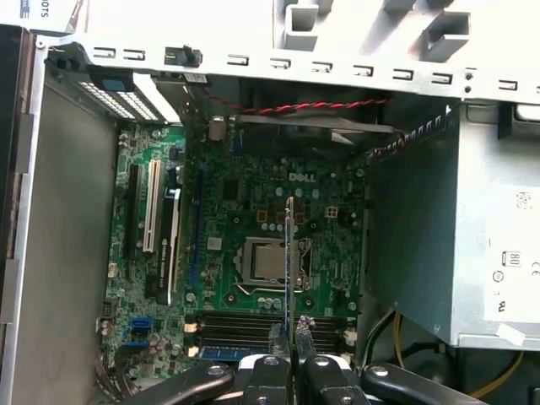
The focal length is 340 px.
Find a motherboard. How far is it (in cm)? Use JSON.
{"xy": [197, 256], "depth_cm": 32.4}
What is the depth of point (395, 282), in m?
0.269
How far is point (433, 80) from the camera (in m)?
0.179
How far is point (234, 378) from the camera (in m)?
0.108
